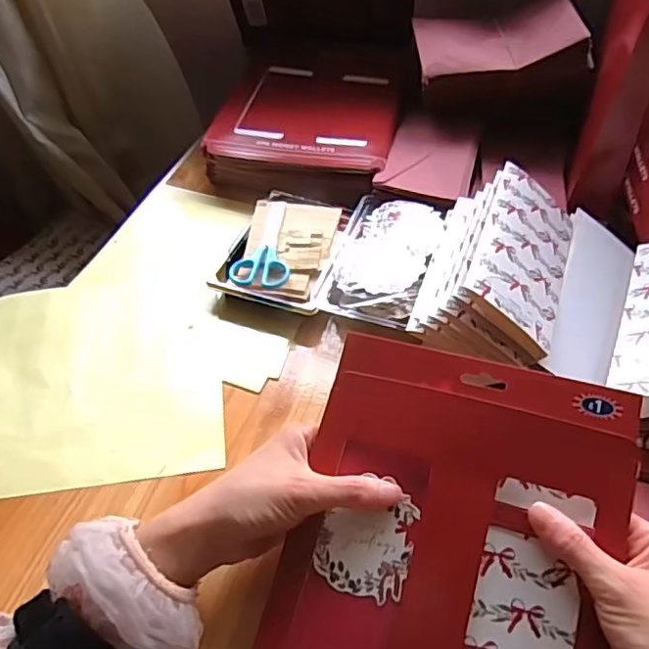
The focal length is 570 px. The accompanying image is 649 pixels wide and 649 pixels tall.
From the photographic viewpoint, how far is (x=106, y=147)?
1018 millimetres

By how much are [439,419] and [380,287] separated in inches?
7.36

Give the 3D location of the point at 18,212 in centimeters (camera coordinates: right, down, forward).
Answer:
(-59.1, -21.3, 115.2)

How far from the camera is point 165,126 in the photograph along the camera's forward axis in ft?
3.48

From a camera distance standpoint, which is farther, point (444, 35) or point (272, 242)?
point (444, 35)

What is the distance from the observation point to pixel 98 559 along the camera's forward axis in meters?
0.30

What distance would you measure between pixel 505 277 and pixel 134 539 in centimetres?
31.0

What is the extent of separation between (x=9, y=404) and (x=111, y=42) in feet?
2.15

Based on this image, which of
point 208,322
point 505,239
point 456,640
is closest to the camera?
point 456,640

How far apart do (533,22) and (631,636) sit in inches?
24.96

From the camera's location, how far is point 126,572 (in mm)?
309

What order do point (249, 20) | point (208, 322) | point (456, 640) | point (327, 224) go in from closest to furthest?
point (456, 640), point (208, 322), point (327, 224), point (249, 20)

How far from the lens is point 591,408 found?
34.8 cm

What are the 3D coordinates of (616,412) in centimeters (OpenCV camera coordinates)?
(18.1, 5.5, 34.4)

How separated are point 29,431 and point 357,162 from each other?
41.3 centimetres

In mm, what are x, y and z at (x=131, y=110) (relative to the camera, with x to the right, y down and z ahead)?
(-323, -360, 1006)

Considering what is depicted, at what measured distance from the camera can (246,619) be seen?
356 millimetres

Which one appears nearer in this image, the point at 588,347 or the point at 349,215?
the point at 588,347

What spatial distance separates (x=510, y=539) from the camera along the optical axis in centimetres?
32.6

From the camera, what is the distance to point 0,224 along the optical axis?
45.01 inches

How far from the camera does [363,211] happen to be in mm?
599

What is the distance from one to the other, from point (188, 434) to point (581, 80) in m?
0.56
